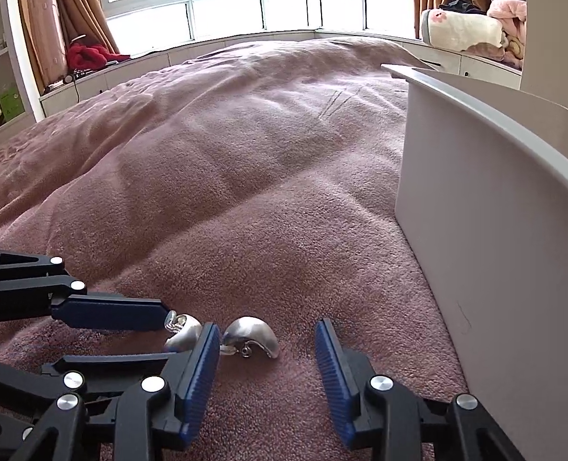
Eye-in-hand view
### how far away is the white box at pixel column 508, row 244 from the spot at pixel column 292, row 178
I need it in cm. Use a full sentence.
The distance separating the spot at pixel column 292, row 178 and the white box at pixel column 508, row 244 is roughly 16.0 cm.

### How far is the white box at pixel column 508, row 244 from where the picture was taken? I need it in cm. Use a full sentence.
Relative to the camera, the white box at pixel column 508, row 244 sits at a depth of 7.3 cm.

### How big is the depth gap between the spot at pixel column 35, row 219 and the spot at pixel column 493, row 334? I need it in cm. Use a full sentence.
Relative to the camera, the spot at pixel column 35, row 219 is deeper than the spot at pixel column 493, row 334 by 10.7 cm.

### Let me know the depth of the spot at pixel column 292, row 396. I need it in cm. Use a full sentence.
The spot at pixel column 292, row 396 sits 10.2 cm from the camera.

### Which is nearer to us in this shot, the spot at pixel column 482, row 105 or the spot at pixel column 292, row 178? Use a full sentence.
Between the spot at pixel column 292, row 178 and the spot at pixel column 482, row 105, the nearer to the camera turns out to be the spot at pixel column 482, row 105.

